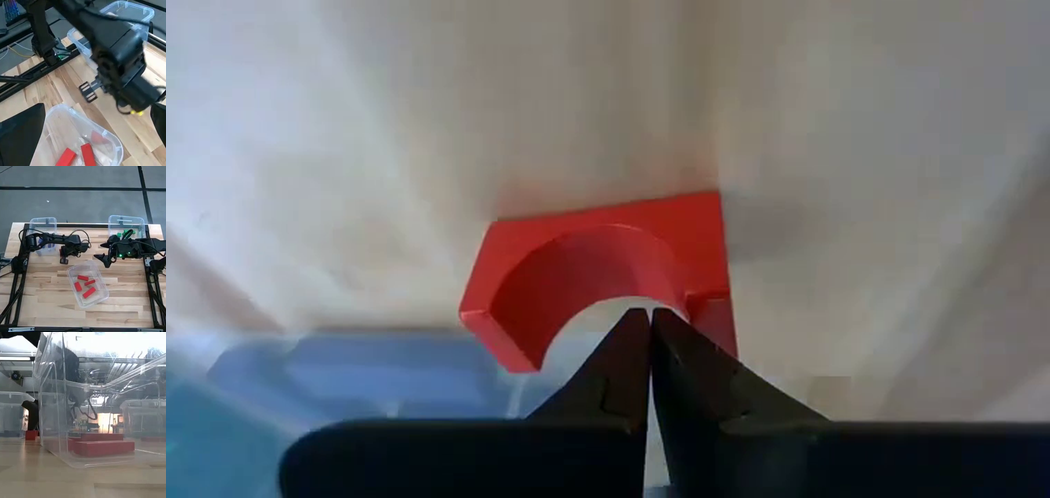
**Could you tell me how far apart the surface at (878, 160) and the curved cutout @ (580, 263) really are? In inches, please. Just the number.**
2.9

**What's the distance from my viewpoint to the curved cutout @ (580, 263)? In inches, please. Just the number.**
4.6

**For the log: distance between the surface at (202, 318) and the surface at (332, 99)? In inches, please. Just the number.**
5.8

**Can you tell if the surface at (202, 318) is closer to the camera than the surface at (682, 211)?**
No

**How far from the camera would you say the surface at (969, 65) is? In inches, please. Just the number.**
3.1

